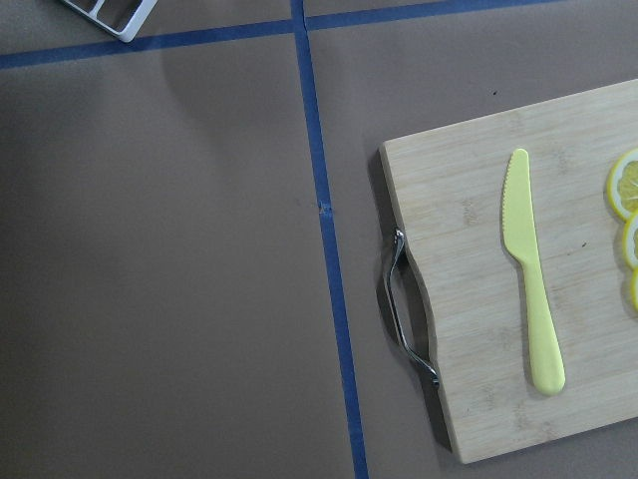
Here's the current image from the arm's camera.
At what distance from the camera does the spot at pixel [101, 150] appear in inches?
13.1
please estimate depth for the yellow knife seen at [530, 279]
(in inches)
13.0
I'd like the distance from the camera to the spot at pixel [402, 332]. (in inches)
13.3
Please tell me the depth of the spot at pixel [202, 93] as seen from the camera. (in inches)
13.2
